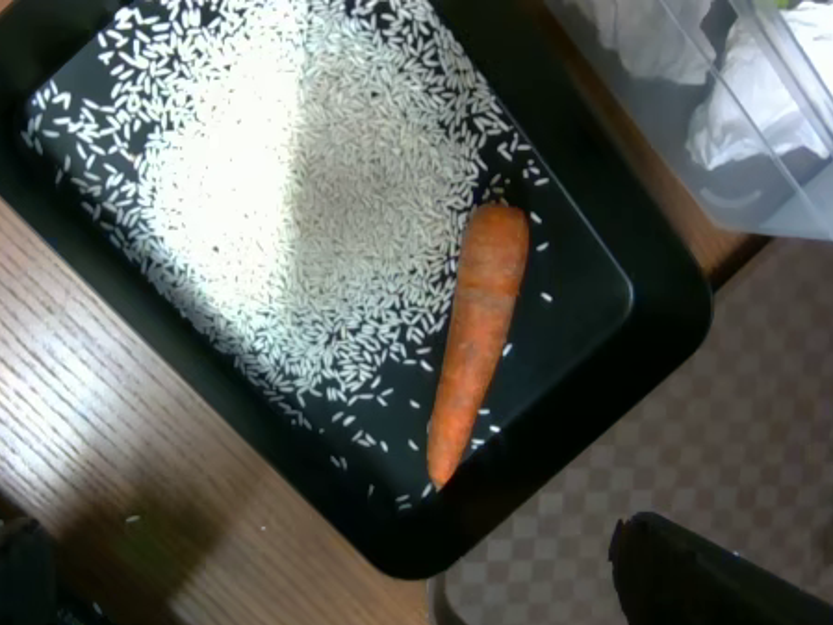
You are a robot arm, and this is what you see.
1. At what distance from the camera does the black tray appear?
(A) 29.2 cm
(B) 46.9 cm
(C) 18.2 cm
A
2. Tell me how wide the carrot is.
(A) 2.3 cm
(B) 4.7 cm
A
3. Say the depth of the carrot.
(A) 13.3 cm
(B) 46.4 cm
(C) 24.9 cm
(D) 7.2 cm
C
